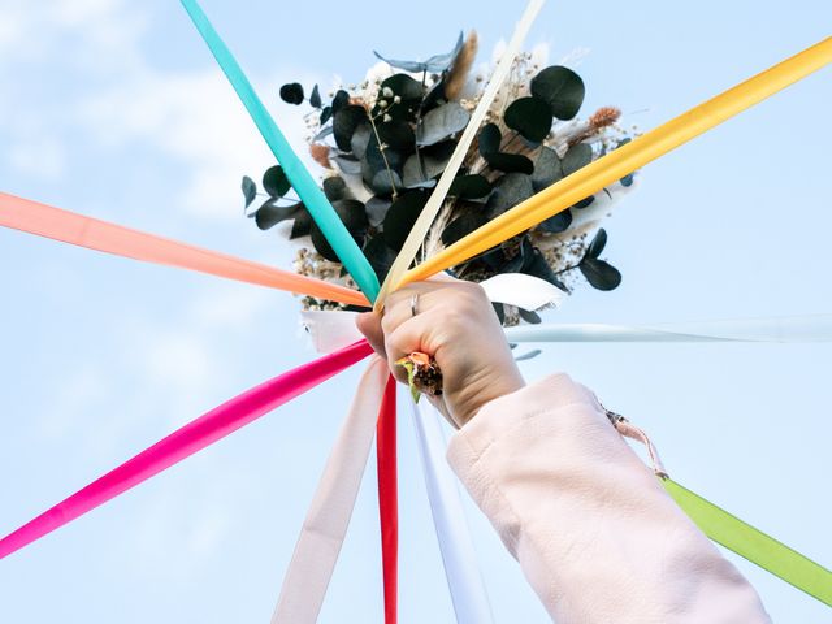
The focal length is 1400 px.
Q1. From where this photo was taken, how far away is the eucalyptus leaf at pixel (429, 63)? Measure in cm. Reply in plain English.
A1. Looking through the camera, the eucalyptus leaf at pixel (429, 63) is about 109.5 centimeters away.

